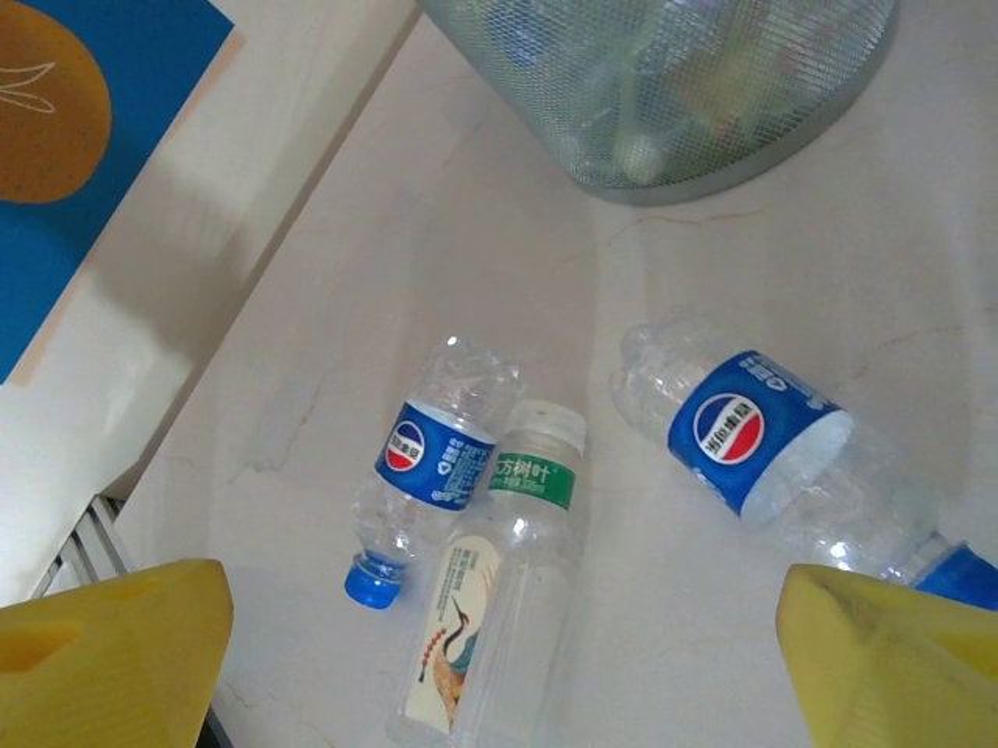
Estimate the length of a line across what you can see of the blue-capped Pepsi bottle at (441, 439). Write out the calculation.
Actual span ≈ 15.4 cm
Opposite edges: (359, 602), (487, 351)
Span in the image = √((487 − 359)² + (602 − 351)²) = 282 px
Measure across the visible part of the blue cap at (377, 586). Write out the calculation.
Actual span ≈ 2.9 cm
Opposite edges: (348, 574), (397, 595)
Span in the image = √((397 − 348)² + (595 − 574)²) = 53 px
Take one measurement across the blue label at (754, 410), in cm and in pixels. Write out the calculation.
Actual span ≈ 5.2 cm
Opposite edges: (696, 473), (789, 374)
Span in the image = √((789 − 696)² + (473 − 374)²) = 136 px
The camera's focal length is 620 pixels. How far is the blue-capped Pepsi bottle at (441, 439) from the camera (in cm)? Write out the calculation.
Distance from the camera = focal length × actual span ÷ span in the image = 620 × 15.4 ÷ 282 = 33.9 cm
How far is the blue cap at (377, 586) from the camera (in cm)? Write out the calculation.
Distance from the camera = focal length × actual span ÷ span in the image = 620 × 2.9 ÷ 53 = 33.9 cm
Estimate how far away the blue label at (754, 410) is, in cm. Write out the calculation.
Distance from the camera = focal length × actual span ÷ span in the image = 620 × 5.2 ÷ 136 = 23.7 cm
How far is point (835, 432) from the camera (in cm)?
21.4
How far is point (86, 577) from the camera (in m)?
0.582
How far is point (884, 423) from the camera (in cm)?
25.1
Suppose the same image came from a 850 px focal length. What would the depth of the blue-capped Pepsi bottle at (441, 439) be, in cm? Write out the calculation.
Distance from the camera = focal length × actual span ÷ span in the image = 850 × 15.4 ÷ 282 = 46.4 cm
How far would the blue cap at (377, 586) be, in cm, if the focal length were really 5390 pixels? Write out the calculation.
Distance from the camera = focal length × actual span ÷ span in the image = 5390 × 2.9 ÷ 53 = 294.9 cm
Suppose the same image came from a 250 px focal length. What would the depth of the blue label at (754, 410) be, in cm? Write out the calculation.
Distance from the camera = focal length × actual span ÷ span in the image = 250 × 5.2 ÷ 136 = 9.6 cm
